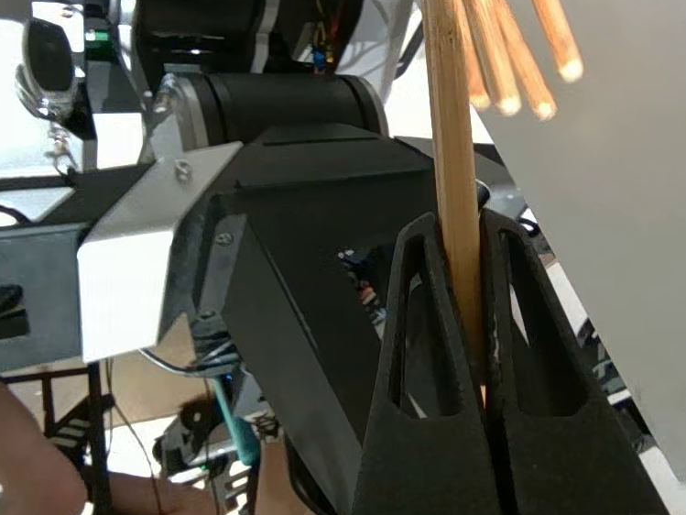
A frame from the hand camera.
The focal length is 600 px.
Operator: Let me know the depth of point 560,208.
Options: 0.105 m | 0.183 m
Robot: 0.183 m
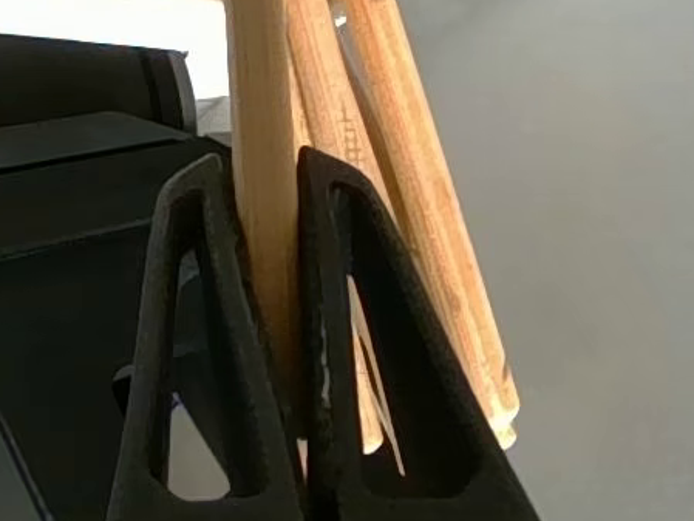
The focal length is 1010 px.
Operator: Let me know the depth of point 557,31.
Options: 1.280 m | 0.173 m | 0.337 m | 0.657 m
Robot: 0.173 m
